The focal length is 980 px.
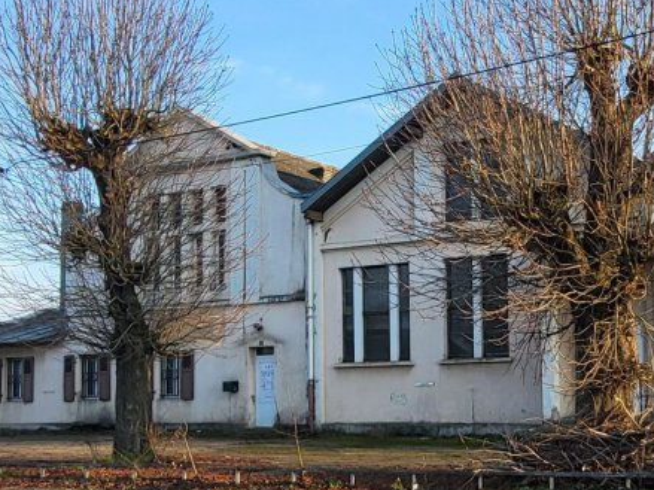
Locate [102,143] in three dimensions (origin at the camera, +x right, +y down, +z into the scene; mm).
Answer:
(-3675, -1685, 17645)

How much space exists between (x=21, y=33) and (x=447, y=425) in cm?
1188

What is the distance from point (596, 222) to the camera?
12176 mm

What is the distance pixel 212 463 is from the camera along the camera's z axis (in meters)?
17.8

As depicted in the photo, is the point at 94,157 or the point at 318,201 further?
the point at 318,201

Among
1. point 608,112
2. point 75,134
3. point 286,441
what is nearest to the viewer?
point 608,112

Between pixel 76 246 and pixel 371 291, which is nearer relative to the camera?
pixel 76 246

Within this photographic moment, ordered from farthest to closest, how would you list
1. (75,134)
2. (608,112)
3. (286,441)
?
(286,441), (75,134), (608,112)

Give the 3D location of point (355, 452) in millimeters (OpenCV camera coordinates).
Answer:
(577, 4108, 19467)

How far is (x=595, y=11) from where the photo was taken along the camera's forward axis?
1227 cm

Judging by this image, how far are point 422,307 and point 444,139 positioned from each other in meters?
9.85

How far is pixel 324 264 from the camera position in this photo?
24.9 meters

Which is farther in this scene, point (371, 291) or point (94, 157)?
point (371, 291)

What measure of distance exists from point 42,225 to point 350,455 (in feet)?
22.3

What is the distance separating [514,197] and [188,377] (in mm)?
17122

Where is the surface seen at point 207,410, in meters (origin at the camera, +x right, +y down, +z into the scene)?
(-3.11, 4.48, 27.28)

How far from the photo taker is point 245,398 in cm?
2653

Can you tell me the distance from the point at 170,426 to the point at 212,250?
26.1 ft

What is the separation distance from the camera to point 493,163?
1277 centimetres

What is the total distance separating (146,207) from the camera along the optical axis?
1787cm

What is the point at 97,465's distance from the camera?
717 inches

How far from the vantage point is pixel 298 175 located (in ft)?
94.4

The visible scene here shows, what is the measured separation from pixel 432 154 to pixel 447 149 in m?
0.78
